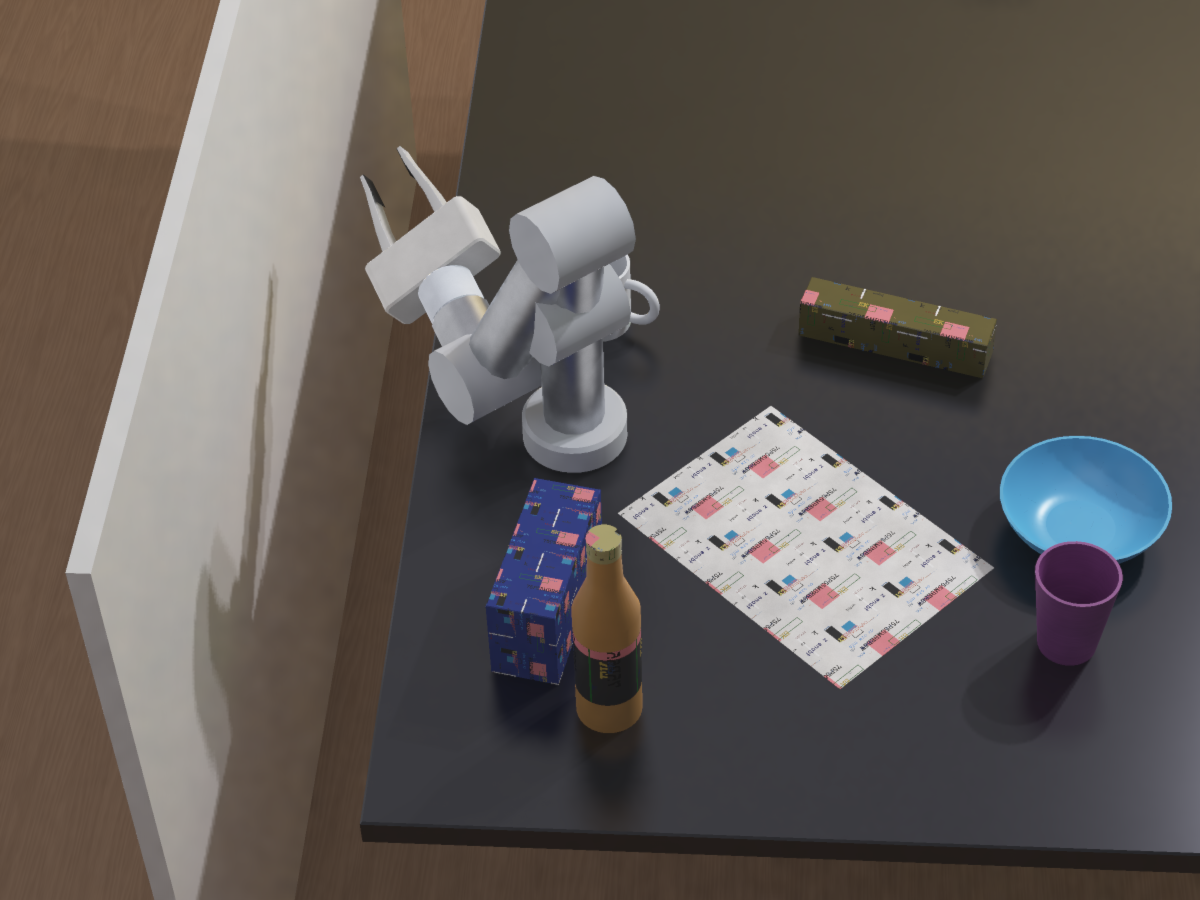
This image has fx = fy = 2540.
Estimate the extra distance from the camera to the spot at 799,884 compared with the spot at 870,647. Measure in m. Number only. 0.58
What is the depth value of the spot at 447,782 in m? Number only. 2.24
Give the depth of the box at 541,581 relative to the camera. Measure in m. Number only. 2.28
